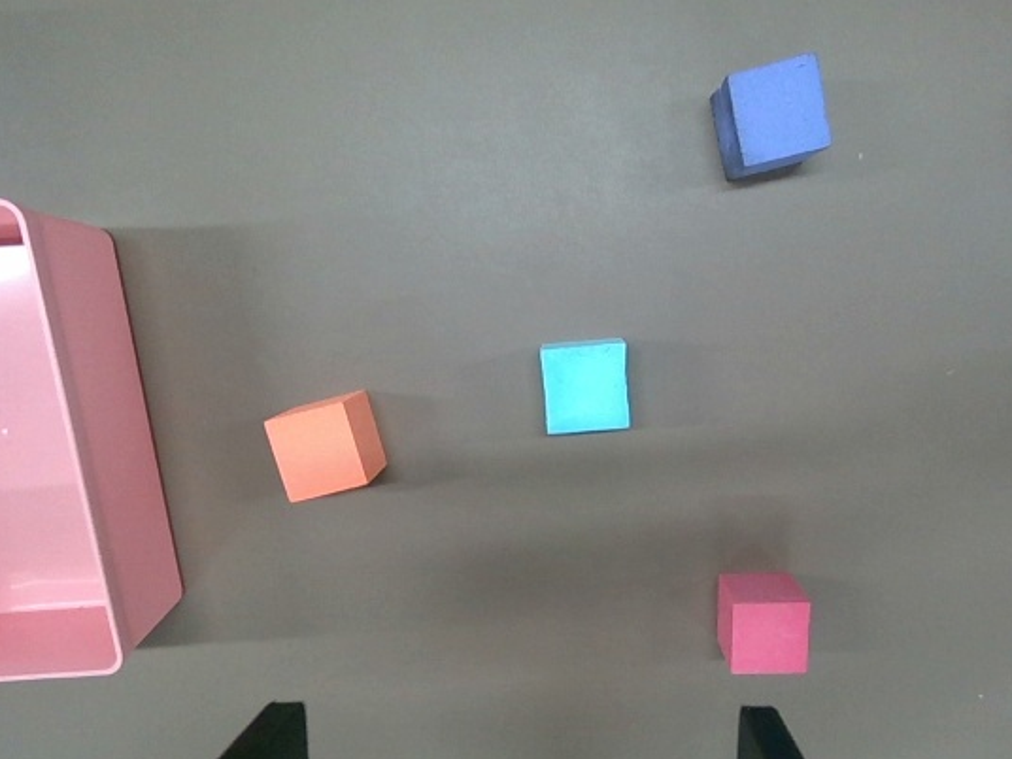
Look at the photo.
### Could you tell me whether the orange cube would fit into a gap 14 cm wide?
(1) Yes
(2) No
(1) Yes

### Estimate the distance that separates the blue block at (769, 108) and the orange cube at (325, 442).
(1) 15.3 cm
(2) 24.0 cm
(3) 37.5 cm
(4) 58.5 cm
(3) 37.5 cm

